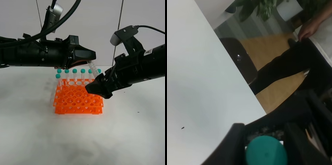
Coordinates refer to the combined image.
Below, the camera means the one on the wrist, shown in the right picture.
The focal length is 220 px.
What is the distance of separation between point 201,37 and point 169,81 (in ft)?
0.644

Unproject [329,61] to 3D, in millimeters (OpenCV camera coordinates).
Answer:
(424, -109, 1176)

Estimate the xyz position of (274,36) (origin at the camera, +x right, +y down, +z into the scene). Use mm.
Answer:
(359, -649, 3149)

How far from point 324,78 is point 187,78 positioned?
928mm

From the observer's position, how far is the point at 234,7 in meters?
1.471

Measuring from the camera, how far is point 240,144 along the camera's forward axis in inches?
3.99

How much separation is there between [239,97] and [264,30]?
2.431 metres

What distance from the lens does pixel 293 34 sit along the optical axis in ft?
12.590

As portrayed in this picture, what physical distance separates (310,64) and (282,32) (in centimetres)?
227.4

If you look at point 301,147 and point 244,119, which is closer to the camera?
point 301,147

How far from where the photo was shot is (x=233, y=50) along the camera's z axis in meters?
1.188

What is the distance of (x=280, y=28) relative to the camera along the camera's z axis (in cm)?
347.2

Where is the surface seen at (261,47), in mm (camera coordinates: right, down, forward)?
(146, -424, 2679)

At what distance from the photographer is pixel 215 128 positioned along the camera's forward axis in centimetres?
52.5

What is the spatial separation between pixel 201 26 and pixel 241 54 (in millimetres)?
572

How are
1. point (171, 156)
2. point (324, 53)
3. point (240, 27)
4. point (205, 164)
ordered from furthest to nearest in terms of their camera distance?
1. point (240, 27)
2. point (324, 53)
3. point (171, 156)
4. point (205, 164)

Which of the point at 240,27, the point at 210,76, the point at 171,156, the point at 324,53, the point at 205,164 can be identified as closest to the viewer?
the point at 205,164

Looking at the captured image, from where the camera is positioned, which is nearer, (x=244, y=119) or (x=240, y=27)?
(x=244, y=119)

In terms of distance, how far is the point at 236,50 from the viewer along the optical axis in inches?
47.69

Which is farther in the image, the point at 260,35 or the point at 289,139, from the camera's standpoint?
the point at 260,35

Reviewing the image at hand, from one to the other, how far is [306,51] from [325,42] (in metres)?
0.124

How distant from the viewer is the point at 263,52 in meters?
2.666

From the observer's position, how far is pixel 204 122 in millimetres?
510
